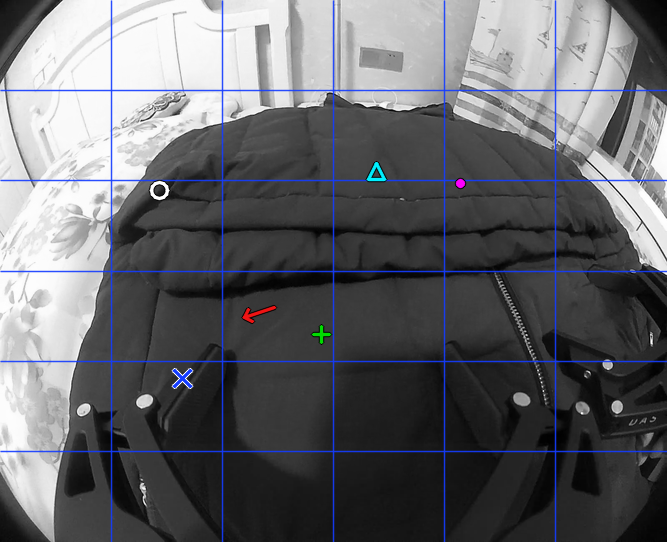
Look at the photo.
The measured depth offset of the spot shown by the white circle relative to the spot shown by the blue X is 1.8 in.
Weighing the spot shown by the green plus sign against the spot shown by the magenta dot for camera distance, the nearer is the spot shown by the green plus sign.
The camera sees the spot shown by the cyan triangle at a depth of 5.6 in.
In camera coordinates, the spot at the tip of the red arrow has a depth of 4.6 in.
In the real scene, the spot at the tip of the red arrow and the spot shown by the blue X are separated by 1.8 in, point to point.
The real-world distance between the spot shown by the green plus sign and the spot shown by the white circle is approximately 5.0 in.
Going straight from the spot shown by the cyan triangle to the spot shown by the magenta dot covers 2.1 in.
